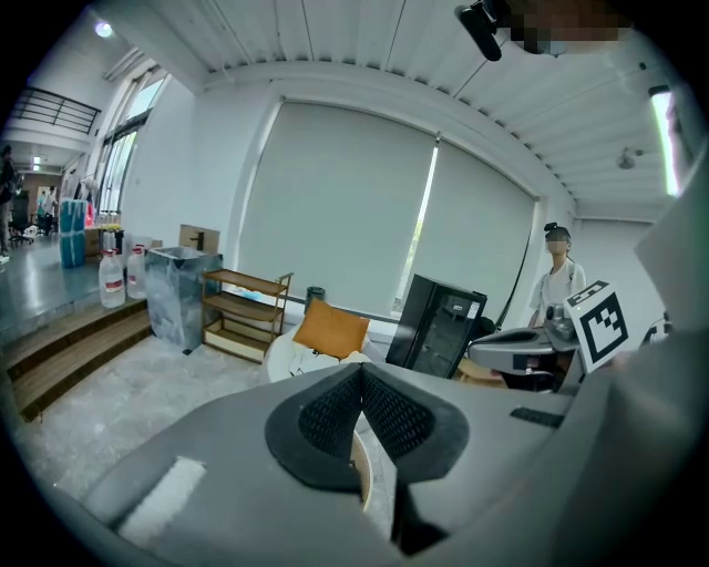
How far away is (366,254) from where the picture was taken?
156.0 cm

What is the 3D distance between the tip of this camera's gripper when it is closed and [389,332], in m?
1.569

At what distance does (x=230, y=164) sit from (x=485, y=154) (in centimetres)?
266.8

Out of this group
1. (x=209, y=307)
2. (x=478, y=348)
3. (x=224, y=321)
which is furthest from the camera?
(x=224, y=321)

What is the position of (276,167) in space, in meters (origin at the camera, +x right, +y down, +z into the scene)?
(-0.770, -1.080, 1.322)

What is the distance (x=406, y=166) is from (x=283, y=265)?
1.534 metres

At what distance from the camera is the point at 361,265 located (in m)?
1.580

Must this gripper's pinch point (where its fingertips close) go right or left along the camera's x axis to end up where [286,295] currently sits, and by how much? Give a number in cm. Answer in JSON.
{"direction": "left", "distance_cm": 60.2}

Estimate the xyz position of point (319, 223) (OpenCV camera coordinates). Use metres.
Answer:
(-0.346, -0.531, 1.467)

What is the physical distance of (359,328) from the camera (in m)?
1.331

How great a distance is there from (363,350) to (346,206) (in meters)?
1.266

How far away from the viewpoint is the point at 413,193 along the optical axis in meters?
1.467

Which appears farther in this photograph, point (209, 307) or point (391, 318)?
point (391, 318)

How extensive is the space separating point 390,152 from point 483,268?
163.8cm

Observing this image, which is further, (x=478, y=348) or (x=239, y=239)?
(x=239, y=239)

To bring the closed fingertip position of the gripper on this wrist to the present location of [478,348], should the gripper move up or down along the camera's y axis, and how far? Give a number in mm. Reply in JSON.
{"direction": "down", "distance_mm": 29}

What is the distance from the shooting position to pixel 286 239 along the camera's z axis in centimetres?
147.6

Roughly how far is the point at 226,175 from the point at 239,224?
0.476 meters

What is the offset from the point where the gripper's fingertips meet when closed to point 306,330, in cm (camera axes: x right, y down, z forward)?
(-39.7, 32.8, 110.7)

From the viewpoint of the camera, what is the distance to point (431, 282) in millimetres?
923

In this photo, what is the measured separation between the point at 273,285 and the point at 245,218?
78.0 centimetres

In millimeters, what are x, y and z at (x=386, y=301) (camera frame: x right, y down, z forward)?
(294, 215, 1682)

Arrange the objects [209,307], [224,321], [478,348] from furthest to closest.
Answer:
[224,321], [209,307], [478,348]

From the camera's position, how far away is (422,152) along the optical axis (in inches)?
54.37

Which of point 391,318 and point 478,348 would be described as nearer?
point 478,348

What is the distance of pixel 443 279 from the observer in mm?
1671

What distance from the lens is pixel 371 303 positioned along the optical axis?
167.5 cm
